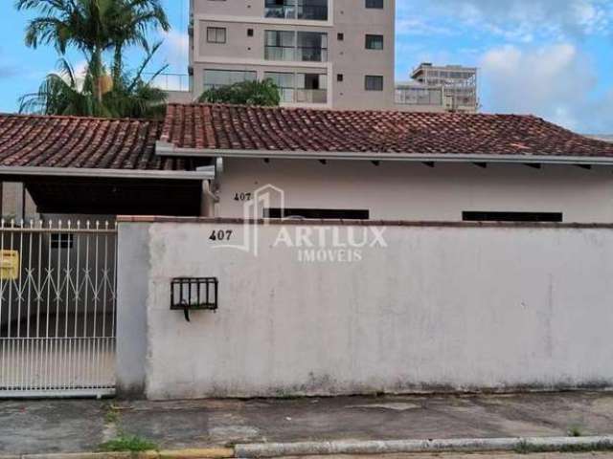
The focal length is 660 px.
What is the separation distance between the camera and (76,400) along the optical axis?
782 cm

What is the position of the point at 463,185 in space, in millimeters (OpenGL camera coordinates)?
(2889, 822, -12219)

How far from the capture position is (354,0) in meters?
46.5

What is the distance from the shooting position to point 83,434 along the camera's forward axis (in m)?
6.44

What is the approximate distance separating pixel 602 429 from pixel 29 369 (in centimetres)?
648

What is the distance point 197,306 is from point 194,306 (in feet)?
0.11

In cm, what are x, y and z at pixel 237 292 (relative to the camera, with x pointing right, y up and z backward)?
(-85, -77, -811)

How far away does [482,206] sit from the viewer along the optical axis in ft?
40.2

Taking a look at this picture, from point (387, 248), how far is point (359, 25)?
40895mm

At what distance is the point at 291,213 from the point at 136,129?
4.26 metres

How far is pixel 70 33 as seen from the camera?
2244 cm

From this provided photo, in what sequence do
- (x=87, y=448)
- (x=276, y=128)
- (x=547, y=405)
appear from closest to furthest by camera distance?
(x=87, y=448), (x=547, y=405), (x=276, y=128)

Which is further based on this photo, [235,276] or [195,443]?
[235,276]

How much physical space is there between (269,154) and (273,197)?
3.72 feet

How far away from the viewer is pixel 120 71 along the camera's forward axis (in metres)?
23.9

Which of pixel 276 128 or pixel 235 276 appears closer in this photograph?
pixel 235 276

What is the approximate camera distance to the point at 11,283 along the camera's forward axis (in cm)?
876

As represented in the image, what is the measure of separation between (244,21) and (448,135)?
33.7m

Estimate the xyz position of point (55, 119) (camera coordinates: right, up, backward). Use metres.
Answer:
(-5.26, 2.32, -13.86)

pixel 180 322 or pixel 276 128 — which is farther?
pixel 276 128

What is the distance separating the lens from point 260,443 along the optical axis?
6.24 metres

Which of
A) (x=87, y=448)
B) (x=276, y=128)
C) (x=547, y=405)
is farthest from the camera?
(x=276, y=128)

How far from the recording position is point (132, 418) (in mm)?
7074
